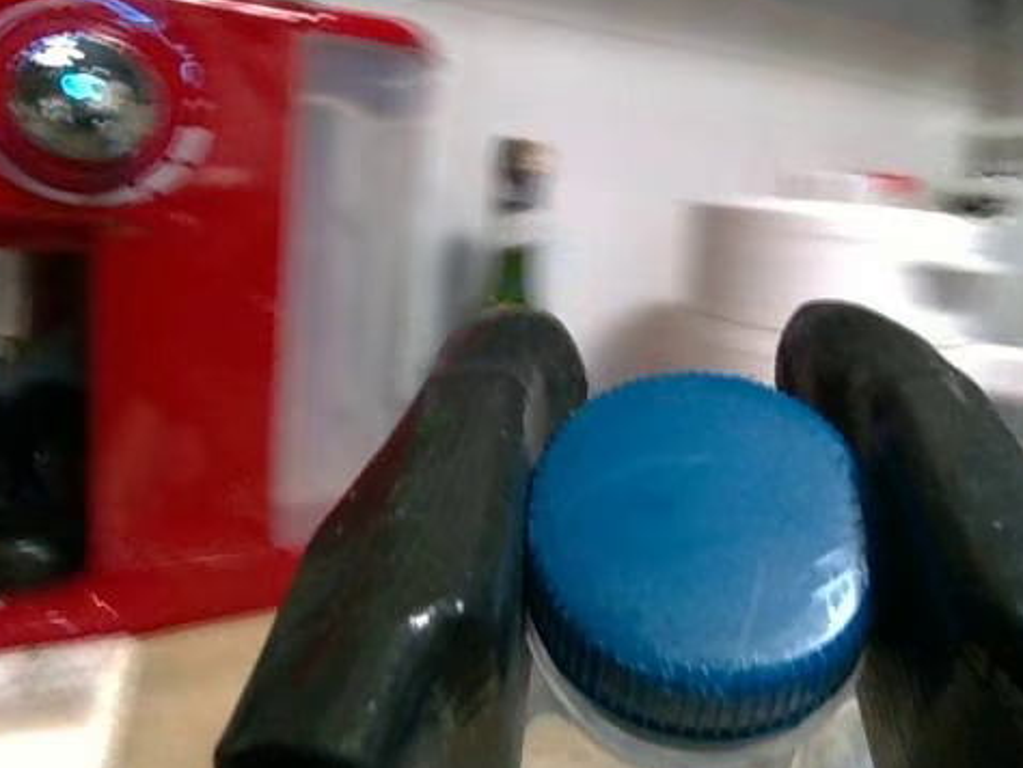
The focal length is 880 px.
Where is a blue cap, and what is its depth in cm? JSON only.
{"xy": [693, 555], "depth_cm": 6.6}
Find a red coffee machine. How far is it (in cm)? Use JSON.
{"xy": [104, 285], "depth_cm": 34.0}
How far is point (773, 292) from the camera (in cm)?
51.3
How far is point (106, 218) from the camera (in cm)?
32.9
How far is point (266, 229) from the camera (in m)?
0.36
